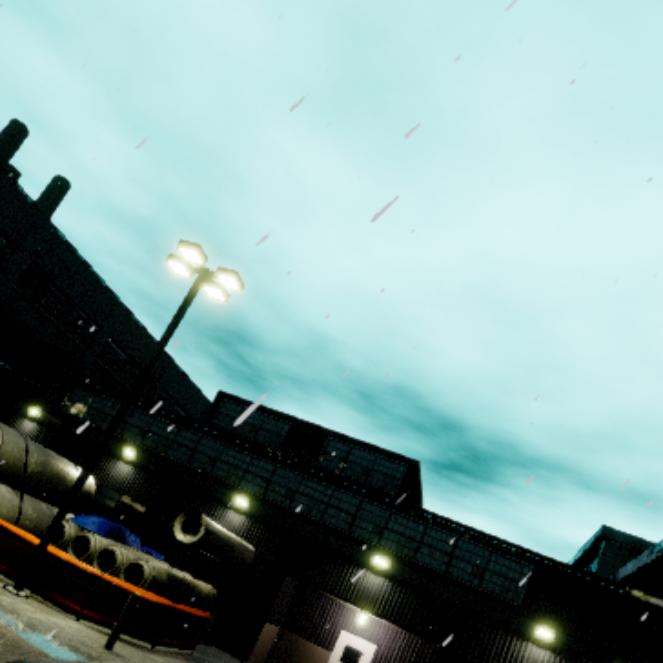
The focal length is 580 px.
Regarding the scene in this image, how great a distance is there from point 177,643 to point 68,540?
510 cm

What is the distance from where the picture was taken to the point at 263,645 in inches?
811

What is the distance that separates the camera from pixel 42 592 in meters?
13.5

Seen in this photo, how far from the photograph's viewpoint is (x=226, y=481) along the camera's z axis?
23.7 m

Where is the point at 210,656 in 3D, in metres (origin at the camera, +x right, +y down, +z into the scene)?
(-3.97, 10.68, 17.41)

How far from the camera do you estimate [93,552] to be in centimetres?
1706

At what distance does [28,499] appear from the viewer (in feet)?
61.7

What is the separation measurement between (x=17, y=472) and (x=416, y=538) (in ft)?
47.1

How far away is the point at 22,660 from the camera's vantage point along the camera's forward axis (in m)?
9.00

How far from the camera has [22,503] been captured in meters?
18.3

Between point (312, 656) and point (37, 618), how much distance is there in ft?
41.7

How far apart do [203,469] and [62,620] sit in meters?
11.6

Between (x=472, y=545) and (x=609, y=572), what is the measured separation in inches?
884

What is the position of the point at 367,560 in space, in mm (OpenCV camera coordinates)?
(1294, 8696, 20810)

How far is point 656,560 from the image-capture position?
72.7ft

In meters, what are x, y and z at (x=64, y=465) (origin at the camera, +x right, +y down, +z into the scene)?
(-10.20, 5.23, 21.19)

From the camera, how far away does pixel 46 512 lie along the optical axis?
63.6 feet
